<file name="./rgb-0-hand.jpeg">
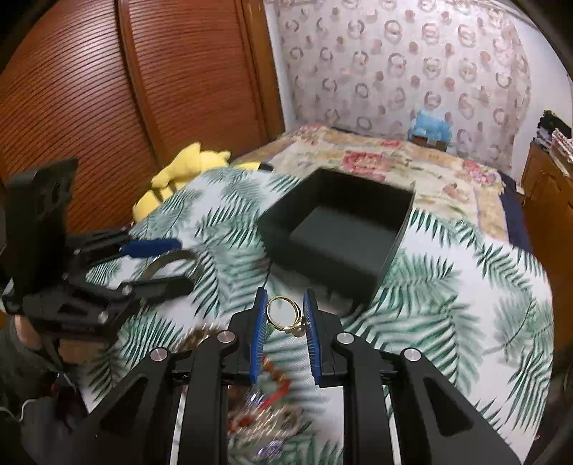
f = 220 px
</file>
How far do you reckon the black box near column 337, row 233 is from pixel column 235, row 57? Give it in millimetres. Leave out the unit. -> 1250
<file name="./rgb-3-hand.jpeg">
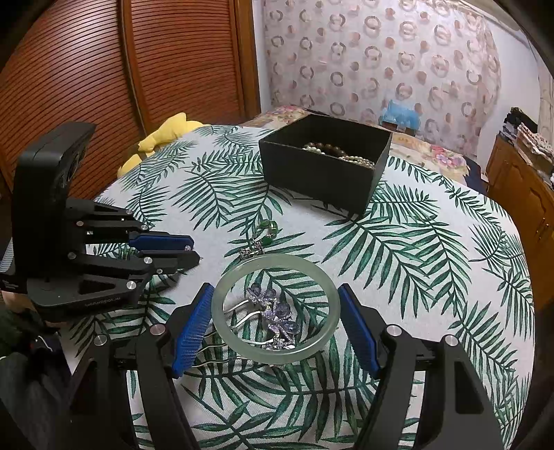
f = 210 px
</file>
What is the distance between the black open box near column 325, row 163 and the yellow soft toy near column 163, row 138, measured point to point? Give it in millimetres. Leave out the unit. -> 670
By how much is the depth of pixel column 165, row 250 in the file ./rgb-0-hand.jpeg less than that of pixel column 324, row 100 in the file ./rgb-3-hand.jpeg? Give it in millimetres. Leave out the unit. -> 1603
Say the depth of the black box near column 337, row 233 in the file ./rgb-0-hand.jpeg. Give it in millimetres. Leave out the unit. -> 265
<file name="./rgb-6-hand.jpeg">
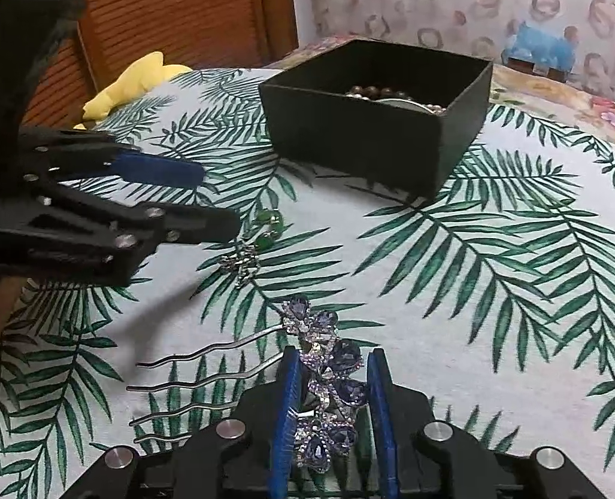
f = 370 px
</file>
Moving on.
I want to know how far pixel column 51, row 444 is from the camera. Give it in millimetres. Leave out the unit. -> 132
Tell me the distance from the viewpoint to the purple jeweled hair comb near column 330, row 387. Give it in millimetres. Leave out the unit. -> 117
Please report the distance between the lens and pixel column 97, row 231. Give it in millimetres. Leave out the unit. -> 118
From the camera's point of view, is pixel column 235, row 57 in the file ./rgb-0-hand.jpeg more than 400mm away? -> Yes
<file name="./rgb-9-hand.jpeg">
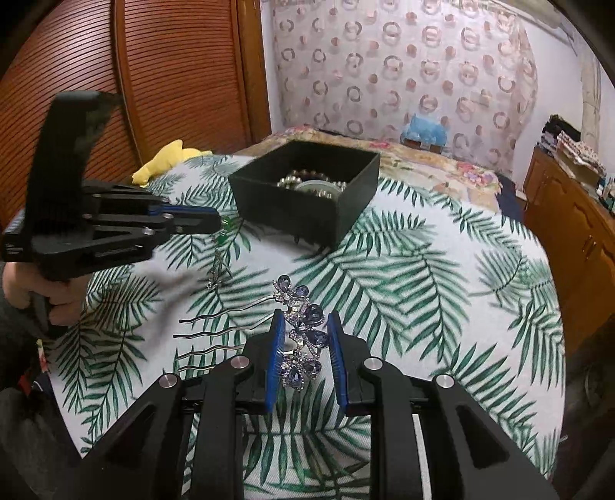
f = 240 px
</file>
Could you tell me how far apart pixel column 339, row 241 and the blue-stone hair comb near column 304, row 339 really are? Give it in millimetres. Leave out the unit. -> 127
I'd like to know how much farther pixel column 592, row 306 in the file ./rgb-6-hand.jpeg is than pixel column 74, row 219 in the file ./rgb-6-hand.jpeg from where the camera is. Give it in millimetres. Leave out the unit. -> 25
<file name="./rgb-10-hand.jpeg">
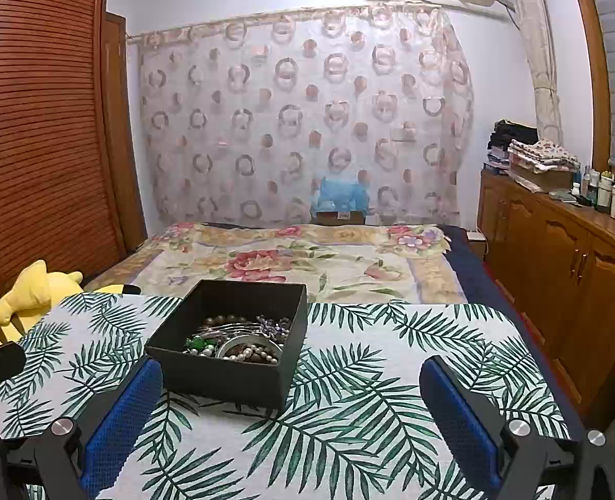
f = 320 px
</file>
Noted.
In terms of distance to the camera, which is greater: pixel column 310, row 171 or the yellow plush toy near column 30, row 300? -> pixel column 310, row 171
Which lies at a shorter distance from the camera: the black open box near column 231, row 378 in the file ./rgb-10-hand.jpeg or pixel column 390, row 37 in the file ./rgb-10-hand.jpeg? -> black open box near column 231, row 378 in the file ./rgb-10-hand.jpeg
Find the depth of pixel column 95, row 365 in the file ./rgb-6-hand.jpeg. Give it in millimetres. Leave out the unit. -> 163
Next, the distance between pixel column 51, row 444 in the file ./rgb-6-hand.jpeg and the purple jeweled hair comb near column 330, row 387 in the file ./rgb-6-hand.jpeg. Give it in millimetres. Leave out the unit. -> 148
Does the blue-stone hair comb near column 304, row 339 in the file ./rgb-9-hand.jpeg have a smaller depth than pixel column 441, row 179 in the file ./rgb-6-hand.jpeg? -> Yes
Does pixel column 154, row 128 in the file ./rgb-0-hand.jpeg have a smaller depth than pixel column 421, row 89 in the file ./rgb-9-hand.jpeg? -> Yes
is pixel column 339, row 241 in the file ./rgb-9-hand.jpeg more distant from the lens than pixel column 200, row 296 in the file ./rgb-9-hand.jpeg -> Yes
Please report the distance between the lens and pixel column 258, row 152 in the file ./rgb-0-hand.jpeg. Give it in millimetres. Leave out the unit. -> 1119
